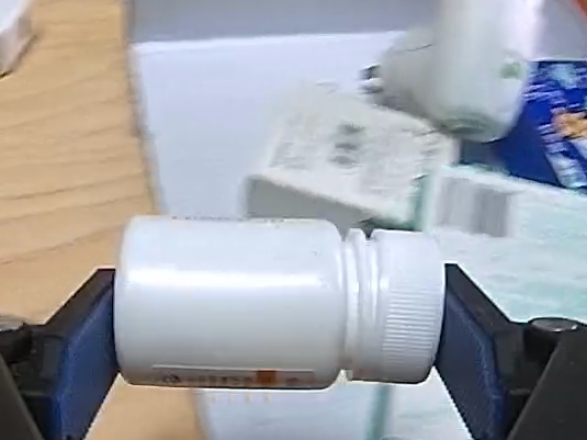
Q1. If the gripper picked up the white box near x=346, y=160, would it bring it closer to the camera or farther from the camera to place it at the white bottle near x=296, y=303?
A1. closer

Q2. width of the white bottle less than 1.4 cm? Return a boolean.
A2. false

